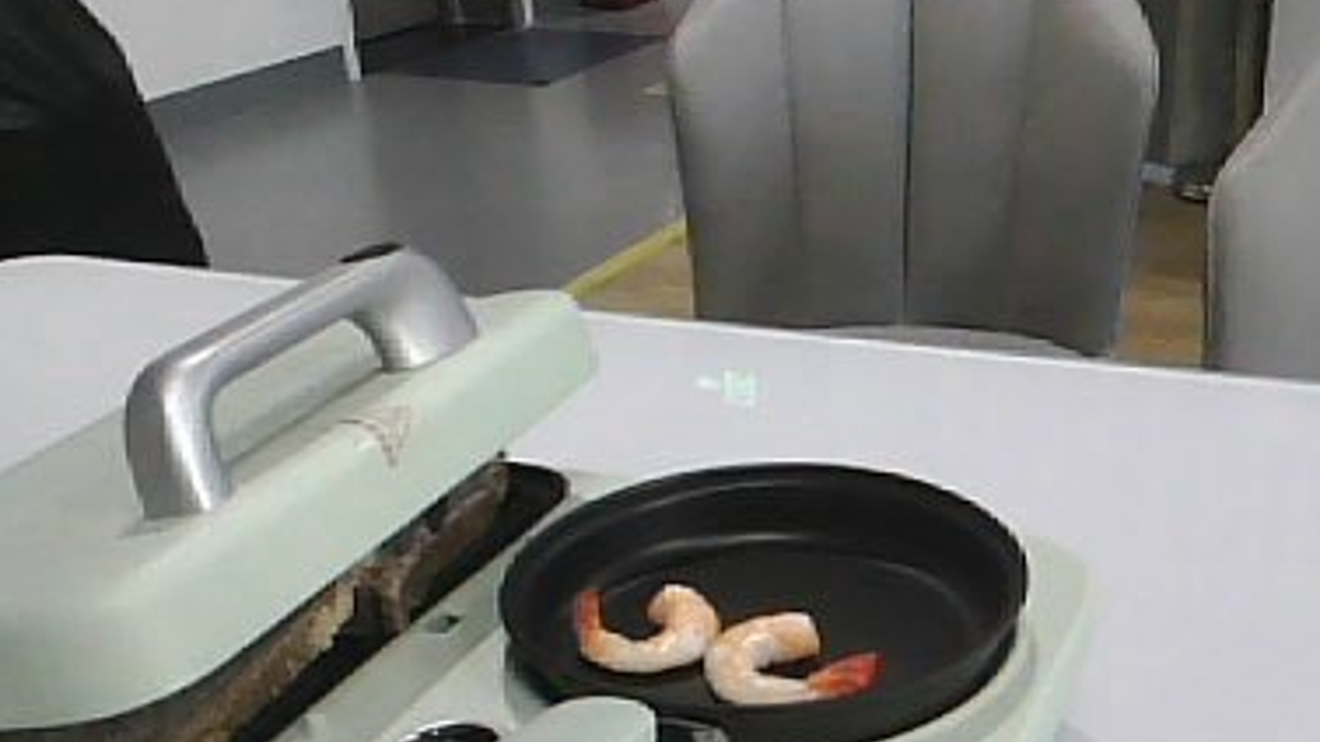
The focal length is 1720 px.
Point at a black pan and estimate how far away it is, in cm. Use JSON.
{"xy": [905, 572], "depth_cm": 58.8}
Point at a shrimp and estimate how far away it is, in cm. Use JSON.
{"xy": [688, 624], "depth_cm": 53.8}
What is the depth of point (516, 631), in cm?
51.2
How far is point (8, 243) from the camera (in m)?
1.508
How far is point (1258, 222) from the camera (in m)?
1.250
